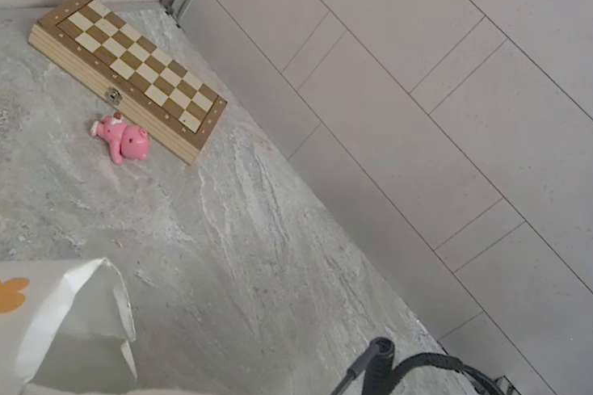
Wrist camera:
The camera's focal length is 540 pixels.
From the viewpoint of someone looking out from the camera, is the wooden chessboard near (78,35) on their right or left? -> Left.
Which side of the wooden chessboard near (78,35) would you tap to send it toward the middle of the picture, left or right? -> Left.
